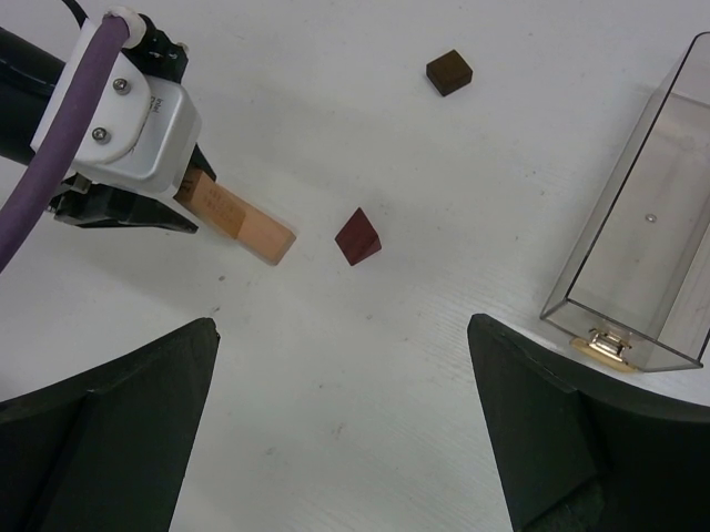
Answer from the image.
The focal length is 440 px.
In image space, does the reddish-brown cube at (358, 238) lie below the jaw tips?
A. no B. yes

A.

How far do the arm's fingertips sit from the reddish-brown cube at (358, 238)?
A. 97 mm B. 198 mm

B.

